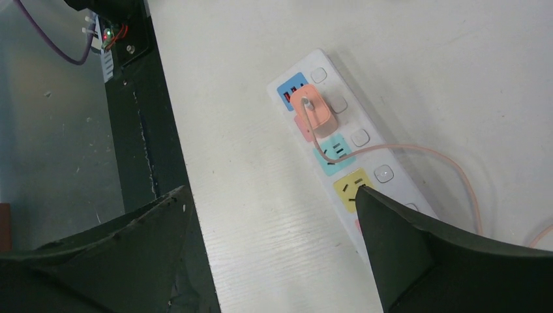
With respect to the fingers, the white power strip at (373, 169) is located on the right.
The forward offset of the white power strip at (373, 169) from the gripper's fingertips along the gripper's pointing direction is 3 inches.
